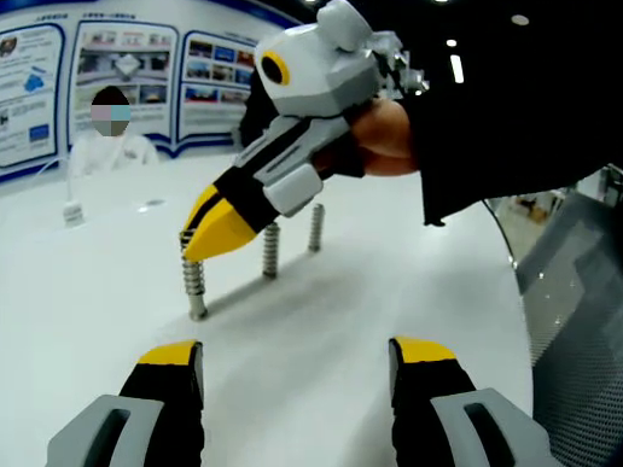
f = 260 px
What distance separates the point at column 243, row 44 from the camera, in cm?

Roughly 208.6cm.

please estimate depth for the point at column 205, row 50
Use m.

Roughly 1.799m.

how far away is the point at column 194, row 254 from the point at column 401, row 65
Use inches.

Looks like 116.3in.

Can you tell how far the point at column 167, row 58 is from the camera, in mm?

It's about 1543mm away.

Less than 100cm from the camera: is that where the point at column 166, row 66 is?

no

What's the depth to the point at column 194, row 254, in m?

0.148m.

